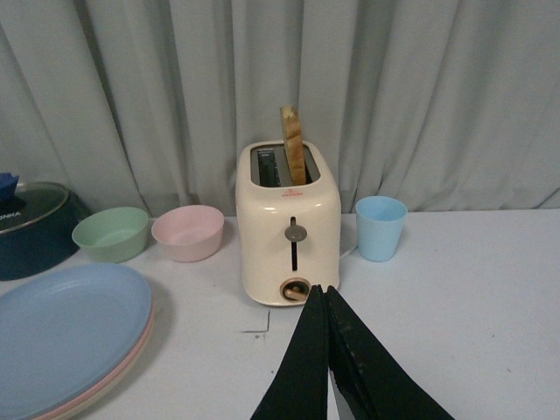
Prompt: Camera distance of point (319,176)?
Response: 446 mm

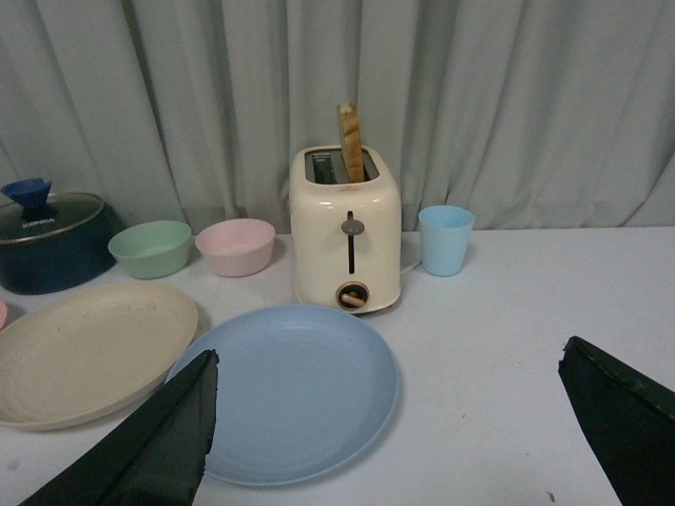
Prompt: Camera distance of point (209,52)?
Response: 545 mm

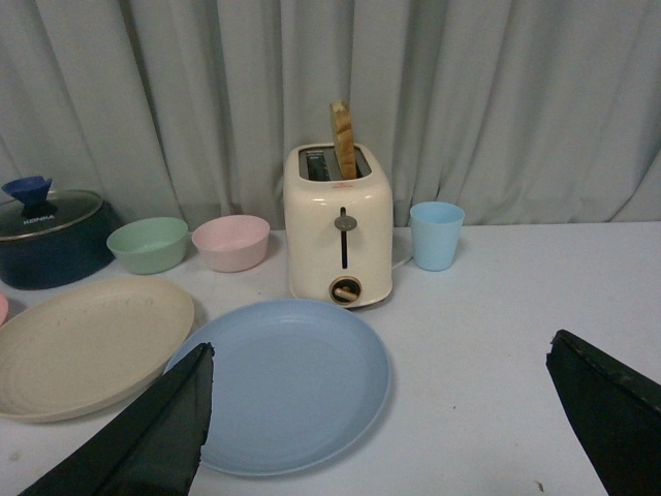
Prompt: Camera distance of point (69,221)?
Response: 567 mm

